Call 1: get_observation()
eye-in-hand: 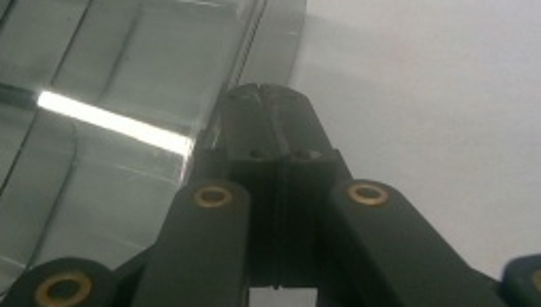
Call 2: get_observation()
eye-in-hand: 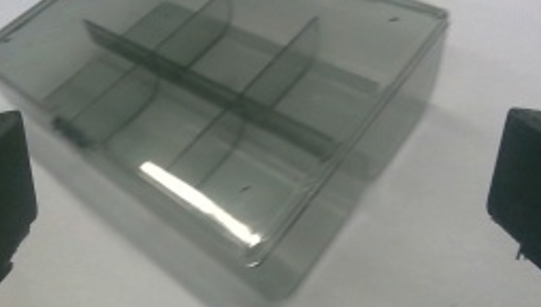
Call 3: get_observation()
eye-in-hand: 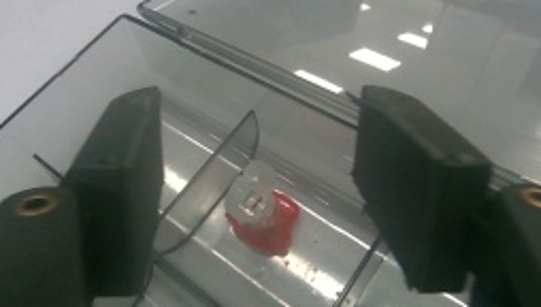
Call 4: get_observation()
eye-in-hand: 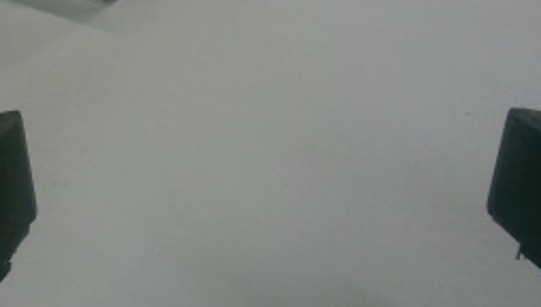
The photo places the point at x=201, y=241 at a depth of 0.15 m.
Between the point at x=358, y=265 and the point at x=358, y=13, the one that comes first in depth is the point at x=358, y=265.
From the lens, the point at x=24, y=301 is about 0.14 m away.
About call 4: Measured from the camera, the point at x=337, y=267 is 0.14 m away.
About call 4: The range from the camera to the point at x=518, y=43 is 0.20 m.
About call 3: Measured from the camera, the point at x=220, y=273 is 0.16 m away.
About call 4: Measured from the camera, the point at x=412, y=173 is 0.16 m away.
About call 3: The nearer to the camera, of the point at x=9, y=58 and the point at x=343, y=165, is the point at x=343, y=165.
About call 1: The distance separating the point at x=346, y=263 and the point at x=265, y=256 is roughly 0.02 m.
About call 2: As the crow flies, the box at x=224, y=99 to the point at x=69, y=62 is 0.11 m.
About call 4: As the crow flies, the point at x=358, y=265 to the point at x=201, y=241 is 0.05 m.
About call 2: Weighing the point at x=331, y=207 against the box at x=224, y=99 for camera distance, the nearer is the point at x=331, y=207.
